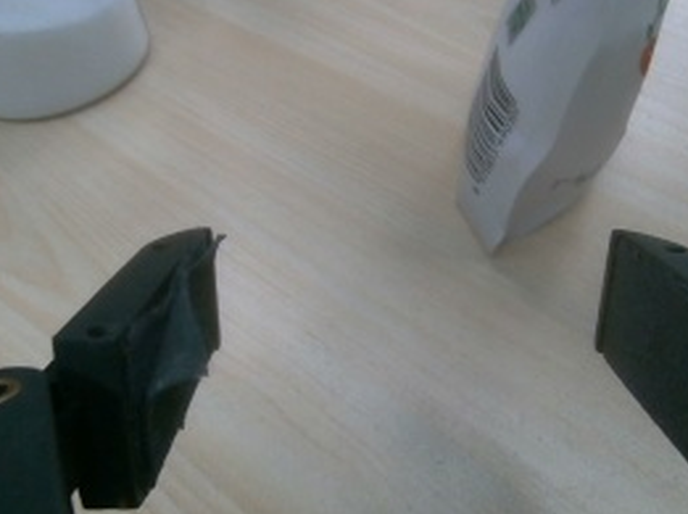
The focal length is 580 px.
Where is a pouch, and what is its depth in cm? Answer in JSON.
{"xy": [568, 67], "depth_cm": 11.9}
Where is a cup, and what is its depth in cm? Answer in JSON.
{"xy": [22, 19], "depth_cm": 19.0}
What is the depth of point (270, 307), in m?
0.167
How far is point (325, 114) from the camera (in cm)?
21.6
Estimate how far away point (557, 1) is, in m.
0.119
